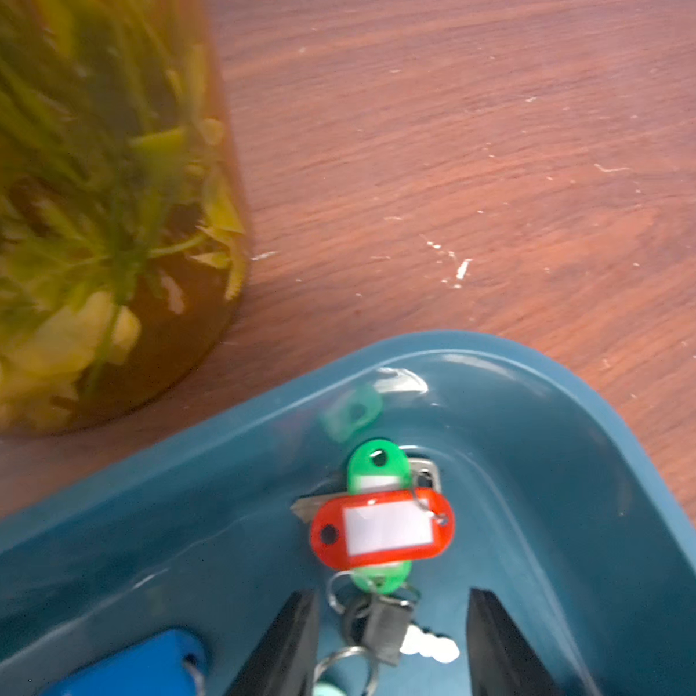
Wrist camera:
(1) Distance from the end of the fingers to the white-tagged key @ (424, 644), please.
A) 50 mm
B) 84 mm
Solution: A) 50 mm
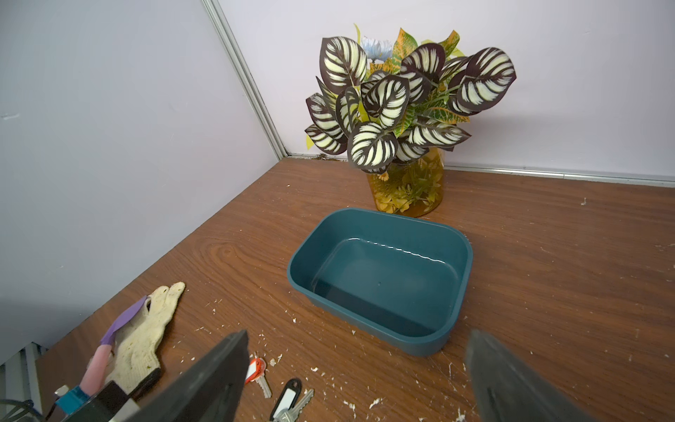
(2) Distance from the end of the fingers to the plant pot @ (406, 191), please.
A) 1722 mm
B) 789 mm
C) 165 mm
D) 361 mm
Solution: D) 361 mm
